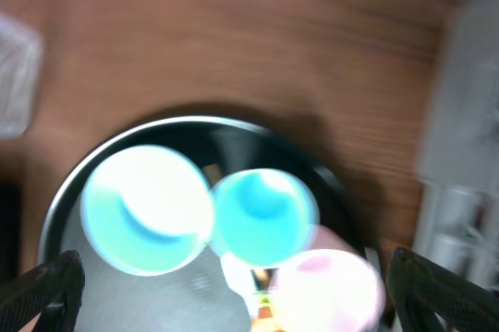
Q1. Do I correct left or right to get aligned with the light-blue cup at (x=147, y=206)? Reply in plain English.
A1. left

Q2. Is the light-blue cup at (x=147, y=206) beyond where the jaws end up after a 400mm advance along their pointing direction?
A2. nope

Q3. How far should the end effector advance along its axis to be level with the round black tray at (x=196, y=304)? Reply in plain English.
A3. 161mm ahead.

